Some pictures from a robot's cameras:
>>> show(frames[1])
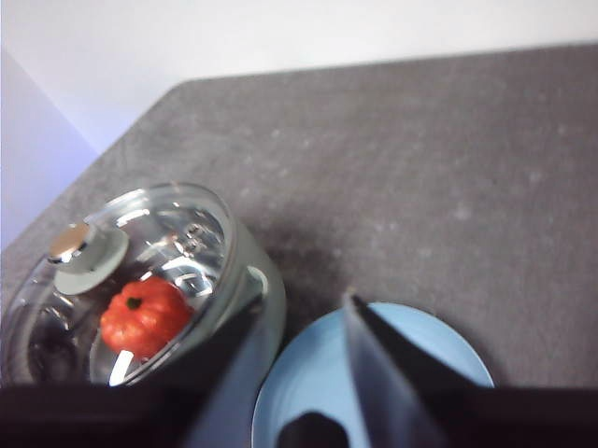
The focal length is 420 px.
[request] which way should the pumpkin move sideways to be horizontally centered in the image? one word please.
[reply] right
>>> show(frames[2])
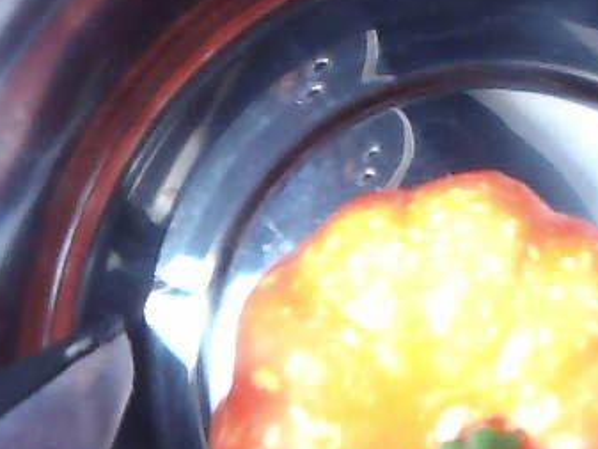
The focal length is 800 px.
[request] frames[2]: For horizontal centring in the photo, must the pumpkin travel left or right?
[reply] left
